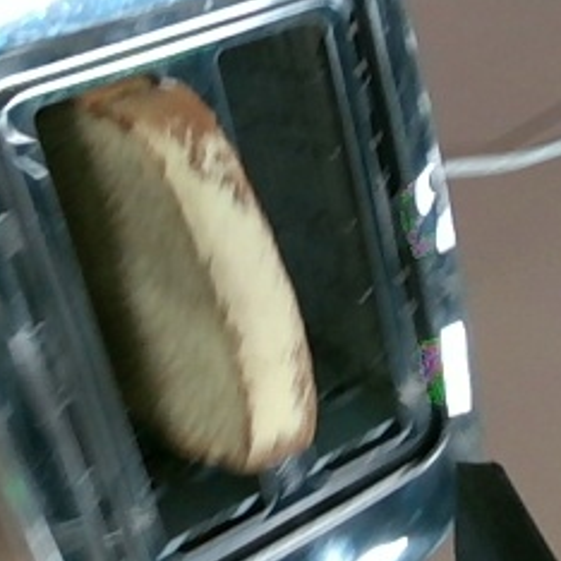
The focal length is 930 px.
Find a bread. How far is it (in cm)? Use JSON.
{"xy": [192, 296], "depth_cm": 22.8}
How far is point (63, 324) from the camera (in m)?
0.238
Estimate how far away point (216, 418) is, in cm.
24.0
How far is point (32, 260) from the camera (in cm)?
23.2
